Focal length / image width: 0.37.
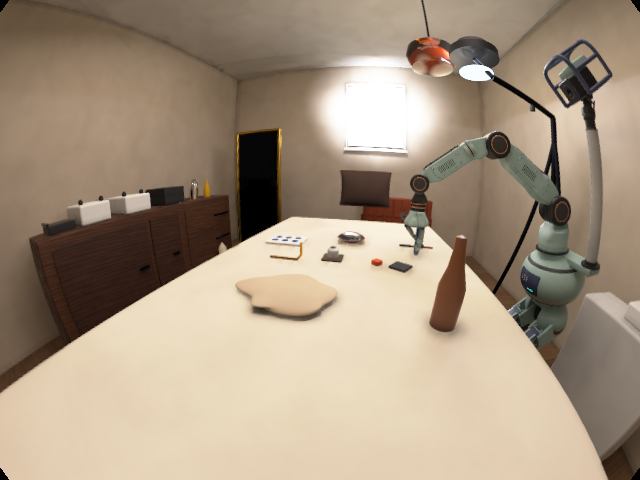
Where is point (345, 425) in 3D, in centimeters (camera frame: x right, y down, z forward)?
(3.2, 23.1, 23.1)

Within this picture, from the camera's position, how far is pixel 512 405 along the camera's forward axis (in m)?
0.202

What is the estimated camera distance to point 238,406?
0.250 metres

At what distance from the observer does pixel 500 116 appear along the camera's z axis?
2057 mm

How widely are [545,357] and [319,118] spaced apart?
376.8 centimetres

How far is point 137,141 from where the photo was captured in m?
1.758

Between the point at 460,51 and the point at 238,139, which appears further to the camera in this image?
the point at 238,139

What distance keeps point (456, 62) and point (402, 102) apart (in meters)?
1.819

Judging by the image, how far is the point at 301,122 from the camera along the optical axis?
322.3 cm

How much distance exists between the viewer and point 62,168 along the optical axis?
1007 millimetres

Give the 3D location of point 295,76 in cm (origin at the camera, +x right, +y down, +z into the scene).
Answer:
(-37.8, -252.2, 303.6)

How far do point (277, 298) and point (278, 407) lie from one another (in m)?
0.266

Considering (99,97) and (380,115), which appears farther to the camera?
(380,115)

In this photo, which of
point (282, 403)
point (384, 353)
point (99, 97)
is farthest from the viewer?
point (99, 97)

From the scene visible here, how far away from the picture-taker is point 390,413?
24.4 centimetres

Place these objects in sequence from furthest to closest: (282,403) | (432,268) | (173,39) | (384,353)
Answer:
(173,39)
(432,268)
(384,353)
(282,403)

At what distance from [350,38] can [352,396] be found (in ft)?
10.297

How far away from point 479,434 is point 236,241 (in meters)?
3.931

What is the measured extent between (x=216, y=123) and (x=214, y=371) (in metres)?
3.579

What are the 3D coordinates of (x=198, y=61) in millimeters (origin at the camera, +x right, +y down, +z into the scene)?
(-1643, -2413, 2258)

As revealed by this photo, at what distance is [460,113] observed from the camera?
104.51 inches

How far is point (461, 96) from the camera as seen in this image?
2.572 m

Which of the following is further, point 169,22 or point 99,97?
point 169,22
